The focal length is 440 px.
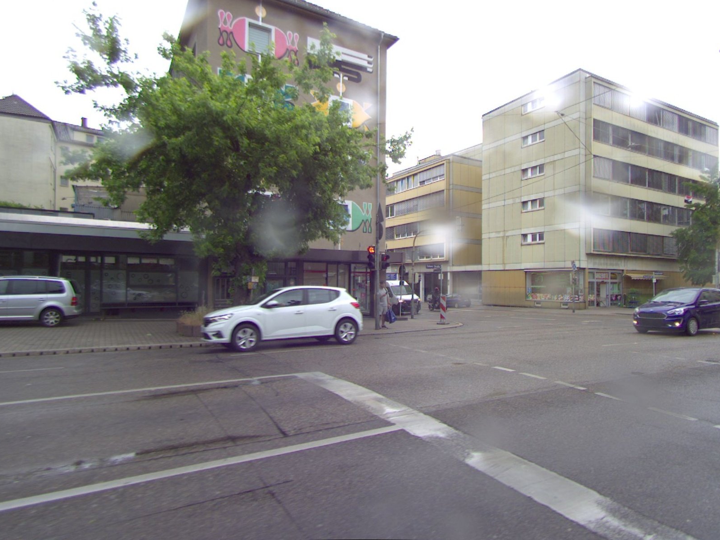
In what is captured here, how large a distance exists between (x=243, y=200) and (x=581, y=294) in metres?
32.8

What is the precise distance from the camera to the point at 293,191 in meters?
15.4

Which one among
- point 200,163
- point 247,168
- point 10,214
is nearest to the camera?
point 247,168

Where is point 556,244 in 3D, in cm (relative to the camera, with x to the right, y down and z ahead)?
(1718, -216, 3841)

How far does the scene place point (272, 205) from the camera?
1483cm

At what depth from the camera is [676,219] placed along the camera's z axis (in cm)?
4568

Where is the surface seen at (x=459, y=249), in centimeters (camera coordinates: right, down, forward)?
(1163, -232, 5139)

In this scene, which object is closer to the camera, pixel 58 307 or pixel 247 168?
pixel 247 168

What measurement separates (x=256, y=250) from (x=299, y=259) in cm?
918

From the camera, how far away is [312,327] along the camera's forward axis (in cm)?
1105

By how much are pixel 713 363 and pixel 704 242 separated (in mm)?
37536

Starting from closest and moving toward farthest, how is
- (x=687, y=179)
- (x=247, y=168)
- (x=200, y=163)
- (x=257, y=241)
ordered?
(x=247, y=168) → (x=200, y=163) → (x=257, y=241) → (x=687, y=179)

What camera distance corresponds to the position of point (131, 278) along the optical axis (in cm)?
1913

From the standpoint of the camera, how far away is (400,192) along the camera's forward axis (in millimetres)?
58801

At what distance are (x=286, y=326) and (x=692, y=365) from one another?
8156mm

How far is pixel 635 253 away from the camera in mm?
41086

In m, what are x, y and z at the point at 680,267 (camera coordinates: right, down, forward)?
(29.18, -0.17, 39.81)

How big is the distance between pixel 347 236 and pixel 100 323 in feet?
42.5

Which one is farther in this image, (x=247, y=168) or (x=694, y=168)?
(x=694, y=168)

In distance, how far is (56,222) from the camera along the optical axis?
18.3 meters

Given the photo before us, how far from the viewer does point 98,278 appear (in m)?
19.2

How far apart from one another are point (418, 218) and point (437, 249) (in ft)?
18.0
